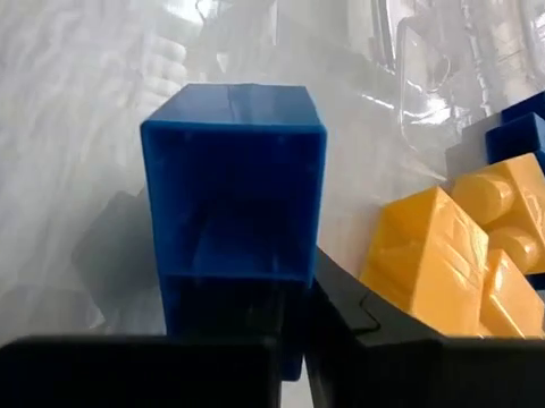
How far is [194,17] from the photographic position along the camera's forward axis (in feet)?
0.499

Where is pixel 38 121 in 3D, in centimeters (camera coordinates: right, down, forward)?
(-7.0, -2.5, 10.6)

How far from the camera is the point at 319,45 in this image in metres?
0.192

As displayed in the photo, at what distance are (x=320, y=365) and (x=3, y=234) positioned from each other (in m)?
0.087

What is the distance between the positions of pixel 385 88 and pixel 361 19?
4.7 cm

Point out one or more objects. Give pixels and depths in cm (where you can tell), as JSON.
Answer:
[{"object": "blue rectangular brick", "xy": [234, 186]}, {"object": "yellow studded brick", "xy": [463, 261], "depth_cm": 15.4}]

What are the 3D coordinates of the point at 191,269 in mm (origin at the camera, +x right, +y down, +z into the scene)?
(-17, 14, 76)

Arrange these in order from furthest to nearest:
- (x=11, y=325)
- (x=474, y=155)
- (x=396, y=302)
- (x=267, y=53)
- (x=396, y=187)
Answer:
1. (x=474, y=155)
2. (x=396, y=187)
3. (x=267, y=53)
4. (x=396, y=302)
5. (x=11, y=325)

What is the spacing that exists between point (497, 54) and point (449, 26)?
0.070 m

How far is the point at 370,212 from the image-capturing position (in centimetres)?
17.5

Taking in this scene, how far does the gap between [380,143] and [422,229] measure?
60mm

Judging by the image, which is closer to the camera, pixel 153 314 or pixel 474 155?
pixel 153 314

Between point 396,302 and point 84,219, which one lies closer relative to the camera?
point 84,219

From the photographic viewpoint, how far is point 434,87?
0.807 ft

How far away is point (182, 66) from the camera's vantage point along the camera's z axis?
14.1 cm

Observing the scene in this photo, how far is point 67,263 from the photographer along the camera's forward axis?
3.91 inches

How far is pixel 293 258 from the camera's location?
0.079m

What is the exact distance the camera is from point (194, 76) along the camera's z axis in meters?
0.143
